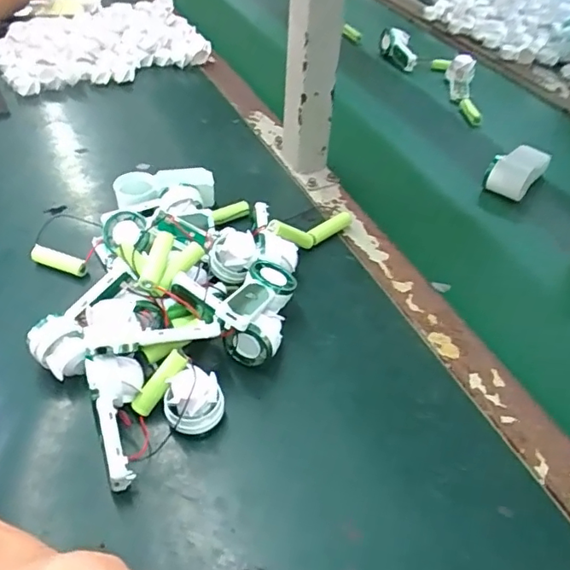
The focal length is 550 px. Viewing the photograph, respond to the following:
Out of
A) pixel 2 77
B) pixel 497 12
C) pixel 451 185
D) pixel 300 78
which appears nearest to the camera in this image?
pixel 300 78

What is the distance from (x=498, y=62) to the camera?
87.1cm

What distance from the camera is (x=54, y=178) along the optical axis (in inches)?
27.32

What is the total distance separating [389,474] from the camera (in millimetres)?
369

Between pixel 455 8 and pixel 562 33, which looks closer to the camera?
pixel 562 33

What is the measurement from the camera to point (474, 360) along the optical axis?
0.438 m

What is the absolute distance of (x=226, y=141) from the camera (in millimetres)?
680

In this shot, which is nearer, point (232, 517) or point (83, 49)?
point (232, 517)

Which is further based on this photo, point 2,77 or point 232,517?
point 2,77

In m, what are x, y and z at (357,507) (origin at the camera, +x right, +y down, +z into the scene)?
(0.047, 0.144, 0.355)

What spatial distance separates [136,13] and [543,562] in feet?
3.276

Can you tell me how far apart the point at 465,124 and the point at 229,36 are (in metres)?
0.710

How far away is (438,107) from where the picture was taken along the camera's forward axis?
798 mm

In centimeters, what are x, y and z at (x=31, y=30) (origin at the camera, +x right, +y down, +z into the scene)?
(-41.9, -42.1, 90.4)

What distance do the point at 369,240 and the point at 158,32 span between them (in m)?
0.581

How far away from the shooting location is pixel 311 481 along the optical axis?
0.368 meters

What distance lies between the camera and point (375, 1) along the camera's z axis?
1.209 m

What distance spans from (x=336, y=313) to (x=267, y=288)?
0.229 feet

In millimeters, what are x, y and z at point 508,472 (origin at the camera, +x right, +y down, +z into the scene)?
(152, 128, 374)

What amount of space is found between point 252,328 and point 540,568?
9.30 inches

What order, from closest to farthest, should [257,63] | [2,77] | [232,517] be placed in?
[232,517] → [2,77] → [257,63]

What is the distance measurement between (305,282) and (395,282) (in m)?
0.084

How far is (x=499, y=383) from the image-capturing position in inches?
16.62
